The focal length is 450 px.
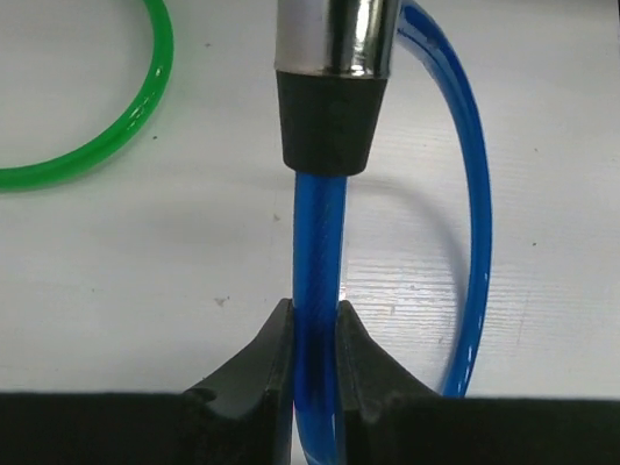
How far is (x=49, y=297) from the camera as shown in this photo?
26.6 cm

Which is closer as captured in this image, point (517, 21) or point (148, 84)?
point (148, 84)

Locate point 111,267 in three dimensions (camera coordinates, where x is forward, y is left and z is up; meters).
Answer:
(0.271, 0.118, -0.021)

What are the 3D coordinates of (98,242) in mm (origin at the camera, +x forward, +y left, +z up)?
(274, 127, -6)

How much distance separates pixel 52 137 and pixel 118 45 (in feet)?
0.24

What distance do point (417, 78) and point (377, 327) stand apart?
0.17m

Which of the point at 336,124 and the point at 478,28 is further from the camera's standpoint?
the point at 478,28

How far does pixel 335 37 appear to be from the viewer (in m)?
0.09

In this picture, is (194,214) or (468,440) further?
(194,214)

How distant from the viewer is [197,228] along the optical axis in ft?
0.91

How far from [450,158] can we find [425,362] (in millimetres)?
132

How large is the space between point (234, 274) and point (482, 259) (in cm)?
14.8

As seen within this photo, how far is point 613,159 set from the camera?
301 millimetres

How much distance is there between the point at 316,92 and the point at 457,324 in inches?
8.49

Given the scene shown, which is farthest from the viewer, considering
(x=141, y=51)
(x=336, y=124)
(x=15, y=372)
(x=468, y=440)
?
(x=141, y=51)

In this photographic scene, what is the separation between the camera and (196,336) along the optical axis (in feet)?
0.86

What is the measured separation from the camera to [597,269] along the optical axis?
0.28 m

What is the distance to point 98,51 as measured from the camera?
30.4 centimetres

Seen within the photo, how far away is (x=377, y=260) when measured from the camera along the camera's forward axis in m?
0.28

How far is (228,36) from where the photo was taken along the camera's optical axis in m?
0.31

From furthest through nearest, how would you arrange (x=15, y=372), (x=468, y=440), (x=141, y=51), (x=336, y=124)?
(x=141, y=51) → (x=15, y=372) → (x=336, y=124) → (x=468, y=440)

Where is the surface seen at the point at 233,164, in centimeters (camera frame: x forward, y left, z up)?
(28.9, 4.8, 4.3)
